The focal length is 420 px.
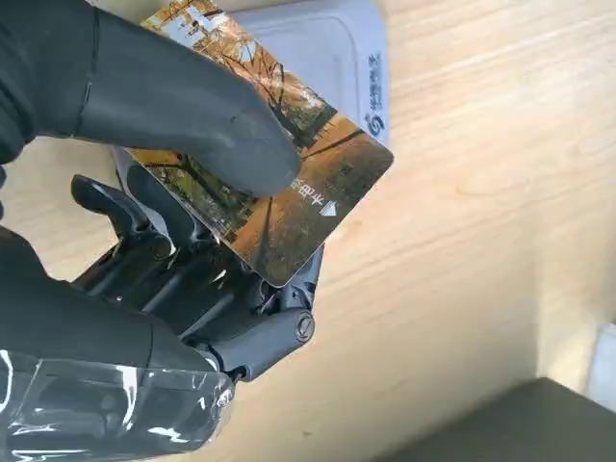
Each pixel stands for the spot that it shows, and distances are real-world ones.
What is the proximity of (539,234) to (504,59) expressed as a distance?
0.457ft

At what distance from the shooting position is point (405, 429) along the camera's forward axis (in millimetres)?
367

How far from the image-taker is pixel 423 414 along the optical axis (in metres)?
0.36

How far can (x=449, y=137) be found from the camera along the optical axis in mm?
248

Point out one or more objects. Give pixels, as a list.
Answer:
- card (300, 219)

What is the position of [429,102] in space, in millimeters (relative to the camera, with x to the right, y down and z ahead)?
(67, -71, 234)

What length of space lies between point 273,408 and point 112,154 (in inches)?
8.03

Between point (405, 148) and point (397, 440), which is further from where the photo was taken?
point (397, 440)

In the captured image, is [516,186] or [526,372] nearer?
[516,186]

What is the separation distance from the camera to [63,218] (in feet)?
0.62

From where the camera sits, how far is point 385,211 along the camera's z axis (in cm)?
25.2

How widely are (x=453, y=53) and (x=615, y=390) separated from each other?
14.79 inches

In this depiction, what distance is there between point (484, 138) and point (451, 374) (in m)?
0.20

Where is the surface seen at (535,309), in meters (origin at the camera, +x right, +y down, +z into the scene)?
(0.190, 0.066, 0.356)

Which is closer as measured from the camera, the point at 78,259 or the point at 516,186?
the point at 78,259

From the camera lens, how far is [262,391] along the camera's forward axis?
0.917ft

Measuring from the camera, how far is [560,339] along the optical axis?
1.279 feet

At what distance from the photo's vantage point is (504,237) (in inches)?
11.93
